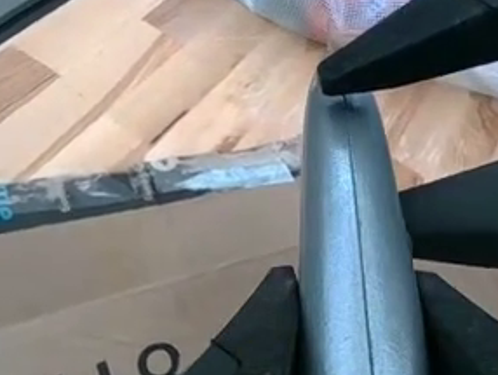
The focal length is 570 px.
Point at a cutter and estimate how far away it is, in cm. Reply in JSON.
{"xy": [343, 285], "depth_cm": 8.5}
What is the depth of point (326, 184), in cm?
10.3
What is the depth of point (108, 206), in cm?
35.8
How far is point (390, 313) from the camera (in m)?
0.081
